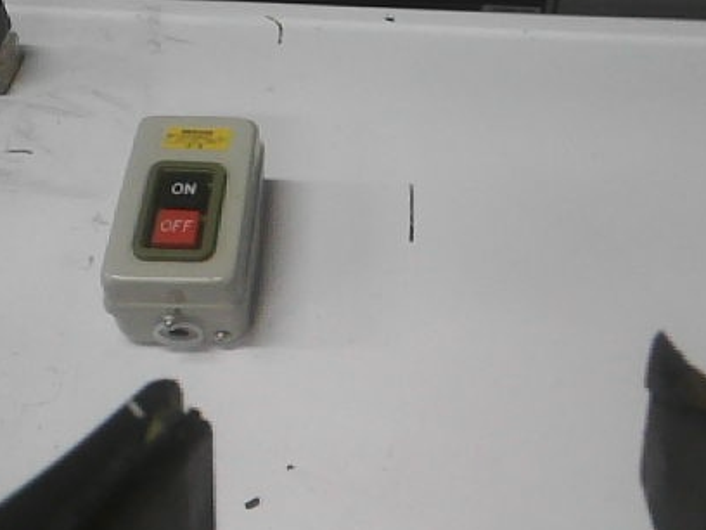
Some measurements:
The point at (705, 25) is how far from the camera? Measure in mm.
519
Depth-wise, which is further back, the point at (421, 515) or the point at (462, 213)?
point at (462, 213)
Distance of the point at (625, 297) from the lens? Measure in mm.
403
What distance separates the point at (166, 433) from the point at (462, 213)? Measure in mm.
341
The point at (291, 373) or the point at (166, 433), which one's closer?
point at (166, 433)
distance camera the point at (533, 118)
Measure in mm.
471
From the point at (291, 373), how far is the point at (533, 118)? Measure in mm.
204
